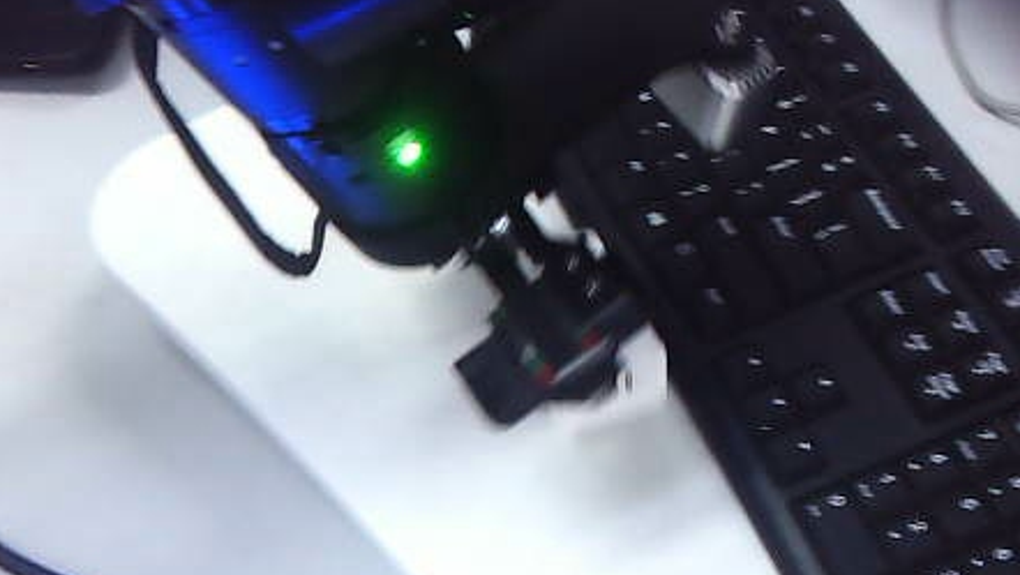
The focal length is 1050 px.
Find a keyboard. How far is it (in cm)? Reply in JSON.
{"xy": [984, 504], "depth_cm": 35.6}
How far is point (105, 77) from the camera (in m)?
0.556
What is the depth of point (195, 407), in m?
0.443
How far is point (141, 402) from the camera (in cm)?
44.6
